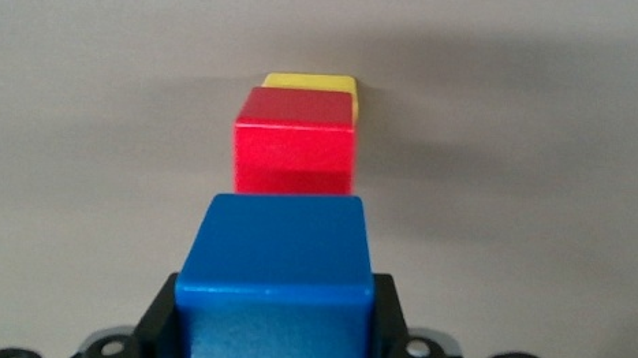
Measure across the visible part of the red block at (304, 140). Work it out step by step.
True span ≈ 4.6 cm
Edges: (235, 140), (354, 140)
Apparent span = 354 - 235 = 119 px
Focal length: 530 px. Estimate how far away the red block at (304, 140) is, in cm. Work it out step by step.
Distance = focal length * true span / apparent span = 530 * 4.6 / 119 = 20.5 cm
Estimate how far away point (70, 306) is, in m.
0.362
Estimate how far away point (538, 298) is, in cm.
34.8
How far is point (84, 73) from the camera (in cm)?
30.6
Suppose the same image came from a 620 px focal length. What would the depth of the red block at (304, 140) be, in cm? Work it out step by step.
Distance = focal length * true span / apparent span = 620 * 4.6 / 119 = 24.0 cm
